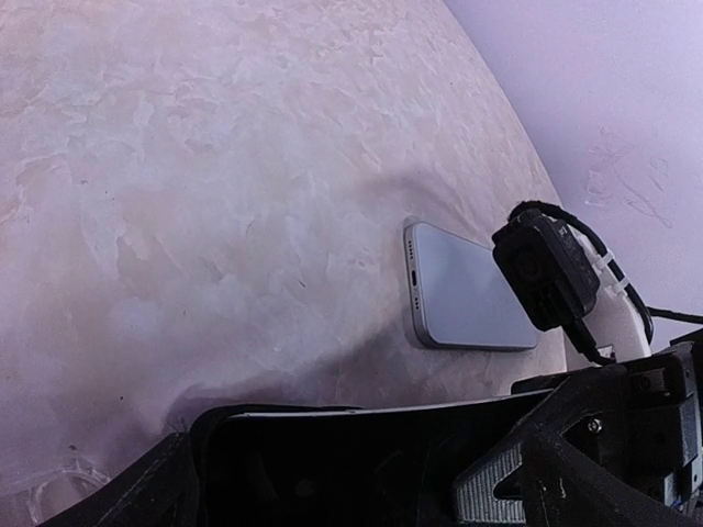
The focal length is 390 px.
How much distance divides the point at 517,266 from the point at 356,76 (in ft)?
0.530

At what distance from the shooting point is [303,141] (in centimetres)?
18.5

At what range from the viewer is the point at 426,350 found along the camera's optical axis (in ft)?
0.652

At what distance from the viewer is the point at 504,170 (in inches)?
14.61

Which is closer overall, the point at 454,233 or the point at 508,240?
the point at 508,240

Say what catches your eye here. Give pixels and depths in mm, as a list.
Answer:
- phone [363,472]: 112 mm

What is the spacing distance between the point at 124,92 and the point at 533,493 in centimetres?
19.5

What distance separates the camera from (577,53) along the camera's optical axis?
0.455m

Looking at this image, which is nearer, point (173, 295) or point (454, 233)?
point (173, 295)

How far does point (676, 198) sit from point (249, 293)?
62.7 cm

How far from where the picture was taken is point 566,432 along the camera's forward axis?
0.401 feet

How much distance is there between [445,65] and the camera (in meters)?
0.363

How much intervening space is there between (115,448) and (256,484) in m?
0.044

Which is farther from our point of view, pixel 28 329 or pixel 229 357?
pixel 229 357

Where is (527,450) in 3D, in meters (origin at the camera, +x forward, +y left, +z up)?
(0.092, -0.049, -0.052)

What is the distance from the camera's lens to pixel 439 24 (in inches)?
16.36

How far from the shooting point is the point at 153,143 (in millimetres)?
130

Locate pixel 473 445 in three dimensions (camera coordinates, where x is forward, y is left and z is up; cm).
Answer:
(12.3, -4.3, -6.4)
